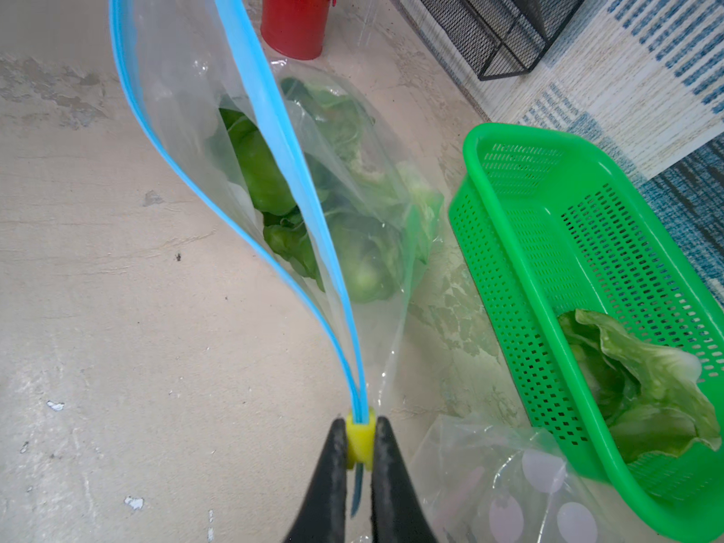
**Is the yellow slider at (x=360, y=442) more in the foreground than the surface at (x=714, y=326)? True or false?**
true

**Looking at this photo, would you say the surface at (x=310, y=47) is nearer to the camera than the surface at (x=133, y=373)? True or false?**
false

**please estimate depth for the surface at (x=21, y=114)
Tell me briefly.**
Around 27.6 cm.

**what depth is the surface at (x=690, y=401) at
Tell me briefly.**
I'd say 25.5 cm.

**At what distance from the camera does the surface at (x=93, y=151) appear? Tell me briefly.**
I'd say 28.4 cm.

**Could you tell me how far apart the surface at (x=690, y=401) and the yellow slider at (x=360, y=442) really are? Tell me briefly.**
Straight line: 32.3 cm.

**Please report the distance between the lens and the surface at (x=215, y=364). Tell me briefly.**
Maybe 24.6 cm.

